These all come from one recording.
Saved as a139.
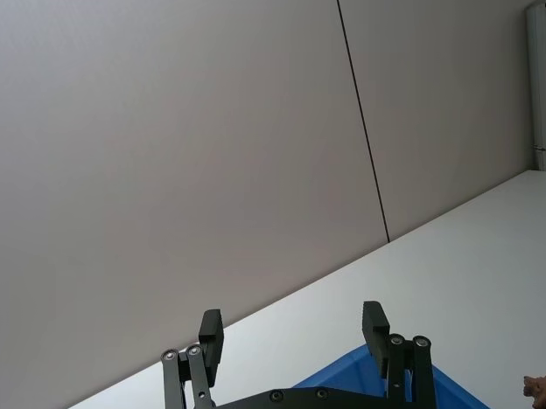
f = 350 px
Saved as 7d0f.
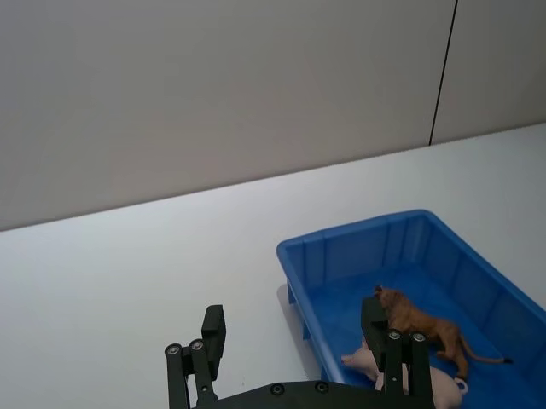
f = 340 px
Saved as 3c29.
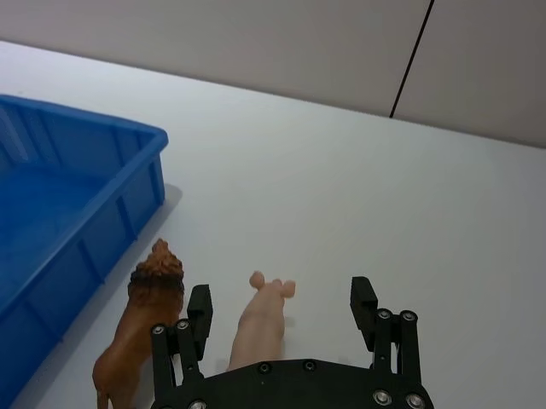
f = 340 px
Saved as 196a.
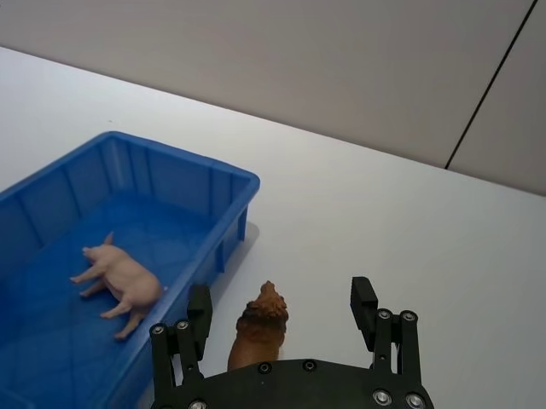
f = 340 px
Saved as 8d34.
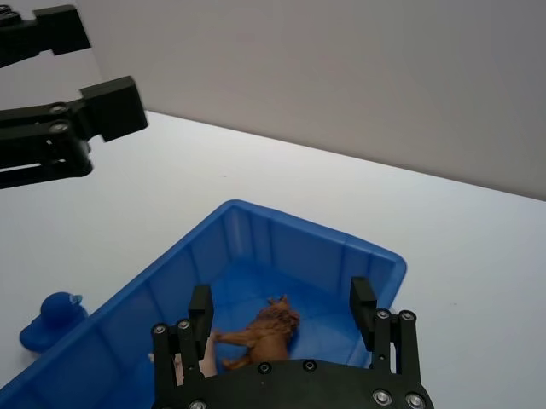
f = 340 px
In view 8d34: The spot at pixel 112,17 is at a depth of 0.65 metres.
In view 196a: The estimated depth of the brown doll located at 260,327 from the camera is 0.22 metres.
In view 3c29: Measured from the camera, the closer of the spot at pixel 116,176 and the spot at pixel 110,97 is the spot at pixel 116,176.
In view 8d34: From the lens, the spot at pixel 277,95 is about 0.56 metres away.
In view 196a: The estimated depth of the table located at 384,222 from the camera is 0.41 metres.
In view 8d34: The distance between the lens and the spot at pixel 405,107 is 0.46 metres.
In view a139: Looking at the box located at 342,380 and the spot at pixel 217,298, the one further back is the spot at pixel 217,298.
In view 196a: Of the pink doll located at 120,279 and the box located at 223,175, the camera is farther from the box.
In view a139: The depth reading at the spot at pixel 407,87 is 0.64 metres.
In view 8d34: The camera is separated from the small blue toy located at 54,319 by 0.29 metres.
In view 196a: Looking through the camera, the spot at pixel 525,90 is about 0.43 metres away.
